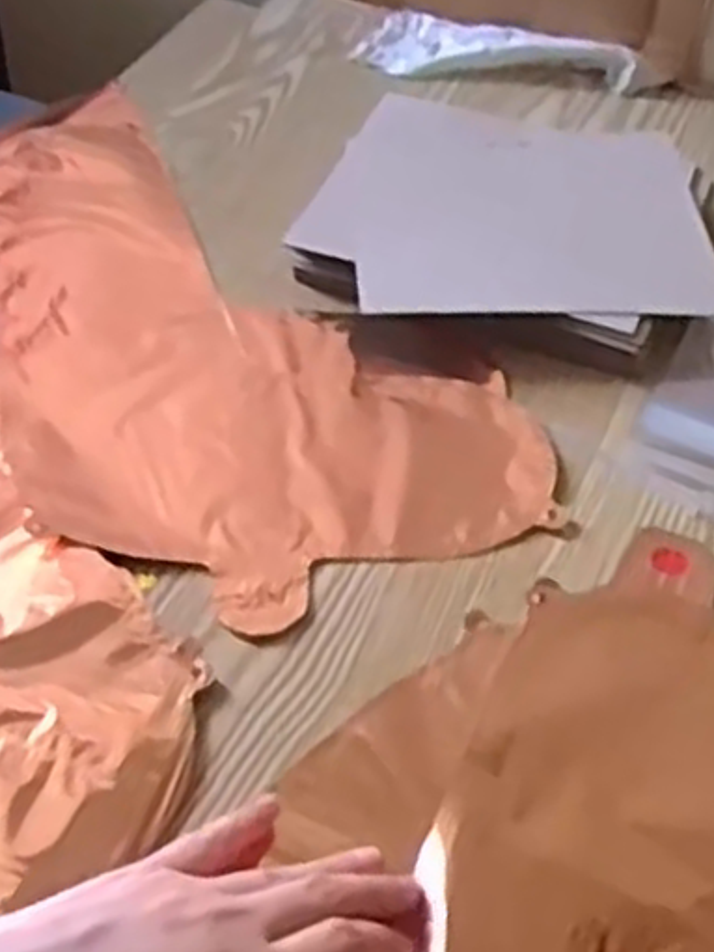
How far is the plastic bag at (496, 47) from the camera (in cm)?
83.7
